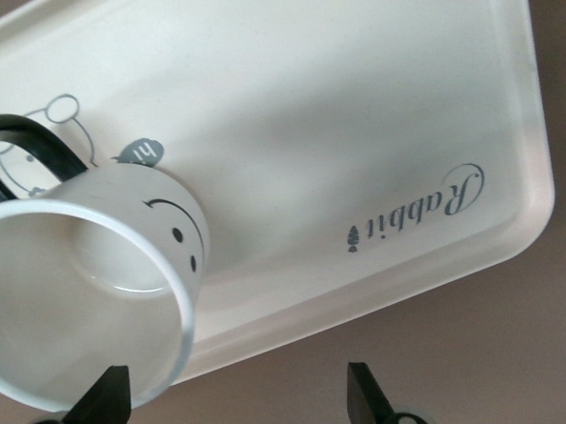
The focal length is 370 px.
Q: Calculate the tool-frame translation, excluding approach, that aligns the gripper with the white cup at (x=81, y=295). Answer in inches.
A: The alignment correction needed for the white cup at (x=81, y=295) in the gripper frame is 3.6 inches left and 0.9 inches up.
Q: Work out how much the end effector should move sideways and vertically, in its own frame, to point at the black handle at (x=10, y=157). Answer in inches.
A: Move the gripper 5.1 inches left and 3.9 inches up.
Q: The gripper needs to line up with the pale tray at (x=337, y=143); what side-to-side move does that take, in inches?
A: For the pale tray at (x=337, y=143): 2.0 inches right.
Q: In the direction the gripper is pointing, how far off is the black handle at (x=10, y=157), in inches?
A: I'd say 1.7 inches.
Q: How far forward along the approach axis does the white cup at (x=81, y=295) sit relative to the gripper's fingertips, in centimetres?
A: Around 4.3 centimetres forward.
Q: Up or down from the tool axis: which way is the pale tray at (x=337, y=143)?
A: In the gripper frame, pointing straight at the pale tray at (x=337, y=143) requires the gripper to move up.
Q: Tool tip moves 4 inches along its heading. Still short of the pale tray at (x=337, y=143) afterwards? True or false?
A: False.
